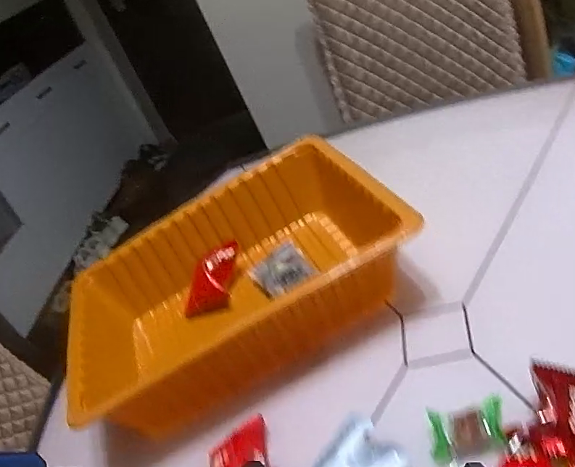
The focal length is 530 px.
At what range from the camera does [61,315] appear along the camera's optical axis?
225.5cm

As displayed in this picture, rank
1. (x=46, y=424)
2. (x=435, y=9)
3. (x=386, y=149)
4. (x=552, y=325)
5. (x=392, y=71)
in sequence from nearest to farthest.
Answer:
(x=552, y=325), (x=46, y=424), (x=386, y=149), (x=435, y=9), (x=392, y=71)

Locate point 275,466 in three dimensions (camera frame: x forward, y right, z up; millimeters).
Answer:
(318, -10, -145)

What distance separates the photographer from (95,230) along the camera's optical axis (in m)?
2.622

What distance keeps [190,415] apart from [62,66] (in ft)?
9.267

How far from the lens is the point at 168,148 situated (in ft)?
10.819

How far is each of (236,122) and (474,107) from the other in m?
2.701

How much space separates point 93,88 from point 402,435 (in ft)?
9.974

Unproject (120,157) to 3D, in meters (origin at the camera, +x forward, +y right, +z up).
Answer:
(3.048, -0.974, 0.466)

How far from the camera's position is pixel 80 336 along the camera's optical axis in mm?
417

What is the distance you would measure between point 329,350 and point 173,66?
304.9 centimetres

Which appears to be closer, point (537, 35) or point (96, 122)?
point (537, 35)

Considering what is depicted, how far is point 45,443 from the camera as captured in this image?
1.436 feet

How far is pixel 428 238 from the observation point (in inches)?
17.15

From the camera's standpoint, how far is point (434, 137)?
574mm

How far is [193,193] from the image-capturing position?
2.659m

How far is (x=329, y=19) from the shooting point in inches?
45.12

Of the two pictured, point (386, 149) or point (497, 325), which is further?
point (386, 149)

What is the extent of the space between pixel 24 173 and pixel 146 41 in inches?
46.57

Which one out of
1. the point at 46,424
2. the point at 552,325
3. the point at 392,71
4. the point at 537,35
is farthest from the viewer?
the point at 392,71

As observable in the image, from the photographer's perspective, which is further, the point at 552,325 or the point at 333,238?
the point at 333,238

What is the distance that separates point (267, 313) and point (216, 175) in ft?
1.367

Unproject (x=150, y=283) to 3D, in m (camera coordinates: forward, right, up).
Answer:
(0.512, -0.133, -0.044)
